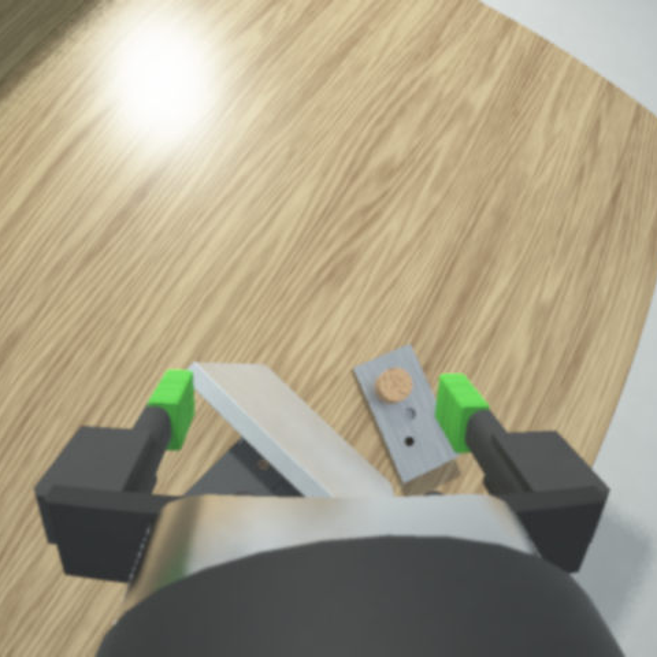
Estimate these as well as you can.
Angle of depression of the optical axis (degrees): 74
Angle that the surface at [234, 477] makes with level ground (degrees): 0
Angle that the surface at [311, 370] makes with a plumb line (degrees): 90
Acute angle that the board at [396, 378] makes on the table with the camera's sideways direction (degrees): 66
